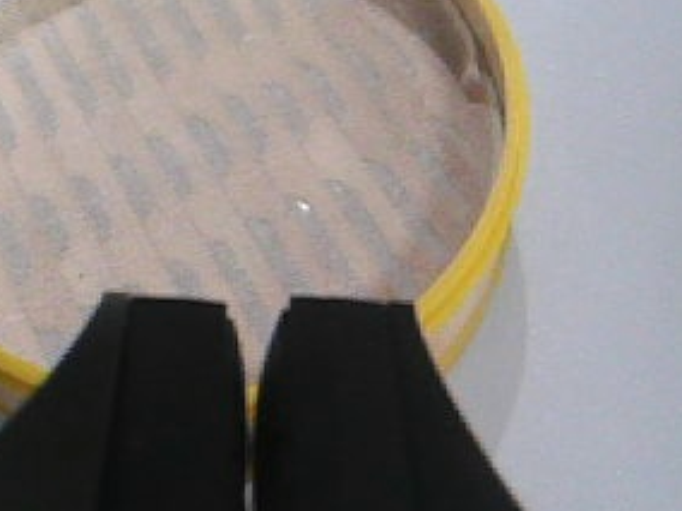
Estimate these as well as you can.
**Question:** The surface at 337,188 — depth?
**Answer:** 413 mm

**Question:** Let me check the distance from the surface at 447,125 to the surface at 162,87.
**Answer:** 107 mm

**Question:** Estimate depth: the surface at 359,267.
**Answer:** 398 mm

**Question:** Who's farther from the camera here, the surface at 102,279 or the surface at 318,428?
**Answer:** the surface at 102,279

